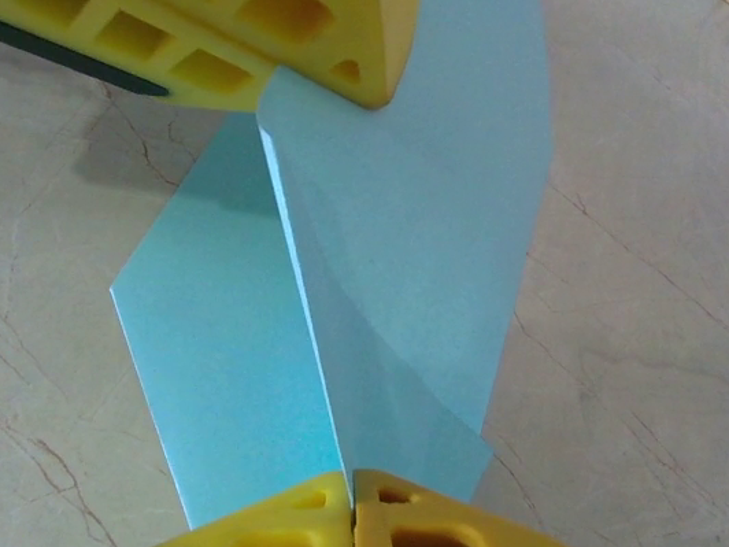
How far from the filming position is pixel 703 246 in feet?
0.61

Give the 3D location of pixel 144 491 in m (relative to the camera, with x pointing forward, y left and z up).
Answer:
(0.111, 0.047, -0.047)

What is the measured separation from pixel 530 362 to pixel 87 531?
0.12 m

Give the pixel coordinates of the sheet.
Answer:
(391, 226)

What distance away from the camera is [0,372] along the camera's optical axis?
113 millimetres

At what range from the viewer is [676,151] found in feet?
0.66

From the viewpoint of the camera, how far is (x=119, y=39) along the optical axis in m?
0.07

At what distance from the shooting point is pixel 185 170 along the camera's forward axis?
0.480 feet

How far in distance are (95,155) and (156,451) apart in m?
0.08

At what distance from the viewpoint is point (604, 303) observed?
6.44 inches

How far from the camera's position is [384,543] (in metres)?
0.07

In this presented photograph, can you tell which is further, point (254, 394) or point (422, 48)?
point (254, 394)

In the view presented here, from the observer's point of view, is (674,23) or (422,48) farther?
(674,23)

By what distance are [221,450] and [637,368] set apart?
119 millimetres

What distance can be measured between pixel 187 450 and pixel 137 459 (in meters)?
0.01

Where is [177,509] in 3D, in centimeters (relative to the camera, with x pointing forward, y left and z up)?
(11.1, 4.0, -5.0)

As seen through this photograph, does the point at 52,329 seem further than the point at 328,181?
Yes

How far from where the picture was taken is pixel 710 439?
153 millimetres
